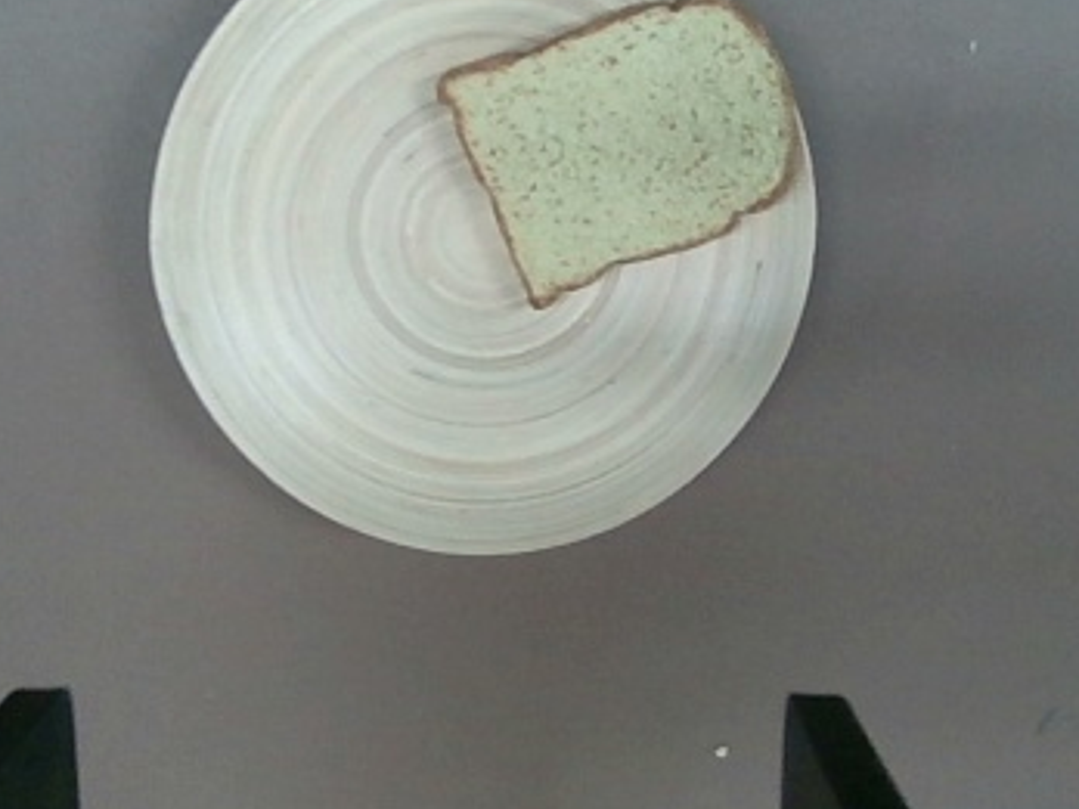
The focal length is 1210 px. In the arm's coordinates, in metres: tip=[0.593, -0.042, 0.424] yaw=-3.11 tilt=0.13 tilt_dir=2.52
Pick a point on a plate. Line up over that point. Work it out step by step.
Plate: at (355, 330)
Going straight down, the gripper lands at: (396, 299)
Error right in the image ≈ -0.020 m
Error up in the image ≈ -0.013 m
Image right, in the arm's axes = (cos(yaw), sin(yaw)) = (cos(-3.11), sin(-3.11)) = (-1.000, -0.032)
Image up, in the arm's axes = (-sin(yaw), cos(yaw)) = (0.032, -1.000)
Move = error right × image right + error up × image up = -0.020 × (-1.000, -0.032) + (-0.013) × (0.032, -1.000) = (0.020, 0.014) m
Goal = tip + move = (0.593, -0.042) + (0.020, 0.014) = (0.613, -0.028) m
Length of the move = √(0.020² + 0.014²) = 0.024 m
Lined up already (within 0.02 m)? 0.024 ≥ 0.02, so no
